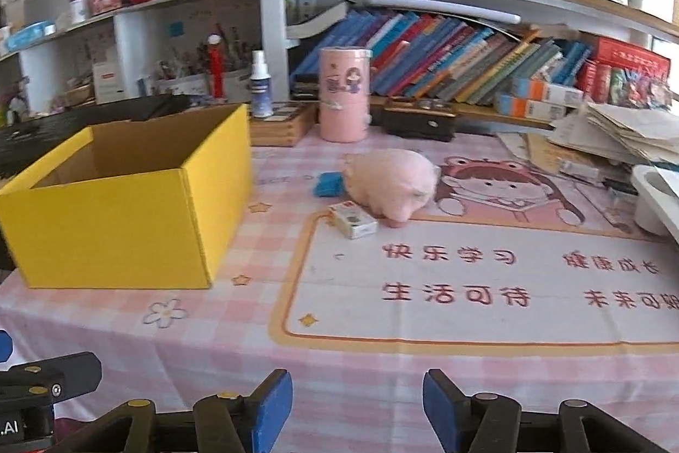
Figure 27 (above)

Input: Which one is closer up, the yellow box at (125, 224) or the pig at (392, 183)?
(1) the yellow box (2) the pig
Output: (1) the yellow box
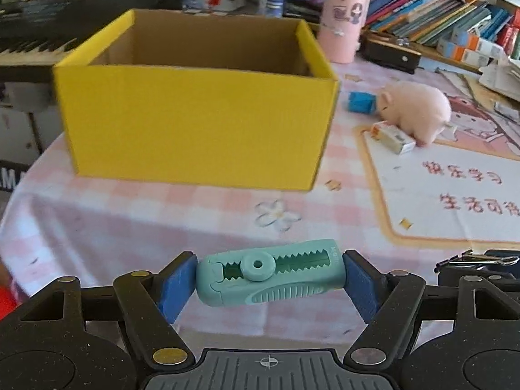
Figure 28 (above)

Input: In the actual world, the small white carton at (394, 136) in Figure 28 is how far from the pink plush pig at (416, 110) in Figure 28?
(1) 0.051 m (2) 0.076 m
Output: (1) 0.051 m
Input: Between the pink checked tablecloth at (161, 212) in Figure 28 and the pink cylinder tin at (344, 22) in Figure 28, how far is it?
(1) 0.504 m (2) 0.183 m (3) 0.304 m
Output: (1) 0.504 m
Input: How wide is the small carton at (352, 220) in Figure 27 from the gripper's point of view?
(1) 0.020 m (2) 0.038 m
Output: (2) 0.038 m
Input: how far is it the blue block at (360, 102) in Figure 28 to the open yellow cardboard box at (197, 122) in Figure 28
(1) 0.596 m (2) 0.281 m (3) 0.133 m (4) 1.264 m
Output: (2) 0.281 m
